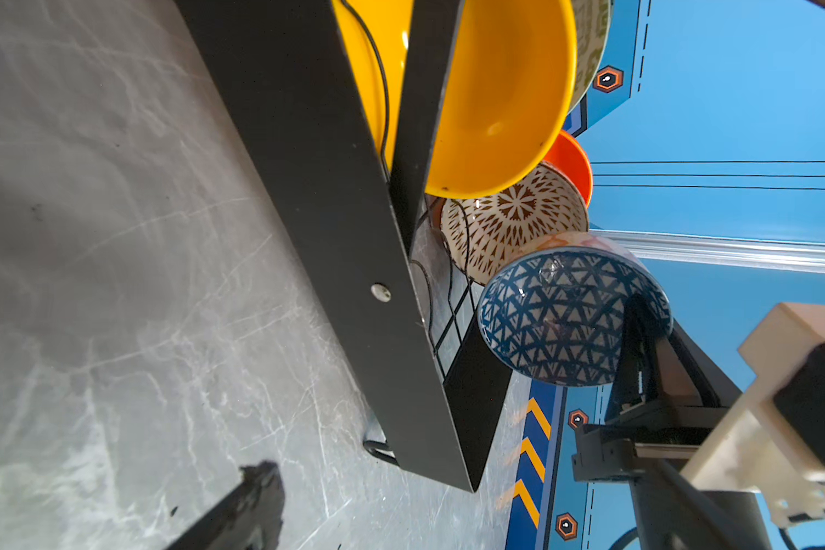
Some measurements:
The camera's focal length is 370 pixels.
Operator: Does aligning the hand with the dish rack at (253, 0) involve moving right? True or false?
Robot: False
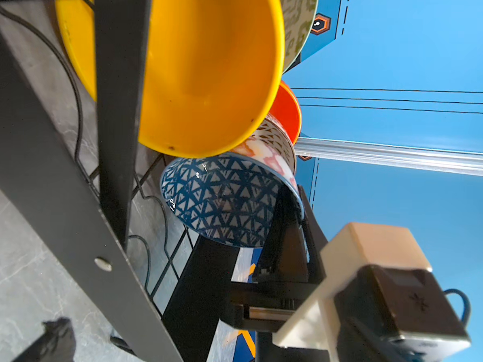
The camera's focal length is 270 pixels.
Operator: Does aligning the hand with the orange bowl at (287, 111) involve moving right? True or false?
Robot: True
